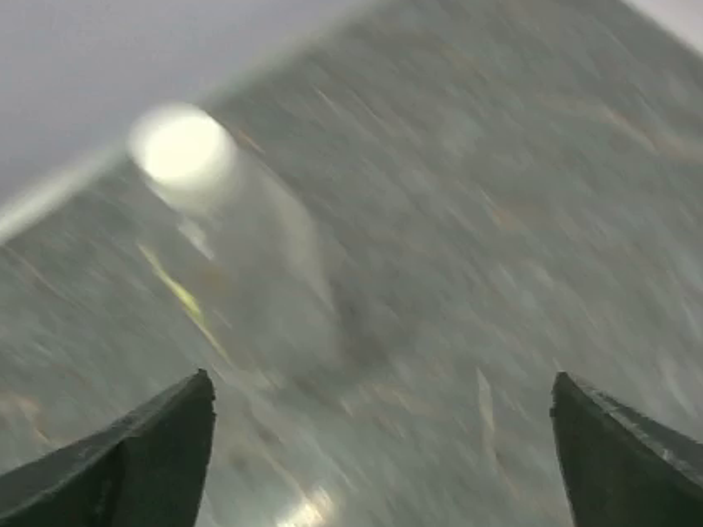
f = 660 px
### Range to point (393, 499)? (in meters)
approximately 0.429 m

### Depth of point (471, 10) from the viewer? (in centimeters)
approximately 65.4 cm

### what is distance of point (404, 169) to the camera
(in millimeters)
approximately 564 mm

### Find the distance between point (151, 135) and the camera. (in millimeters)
approximately 296 mm

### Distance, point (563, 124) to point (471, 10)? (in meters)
approximately 0.163 m

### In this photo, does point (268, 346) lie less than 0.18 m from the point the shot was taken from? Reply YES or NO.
NO

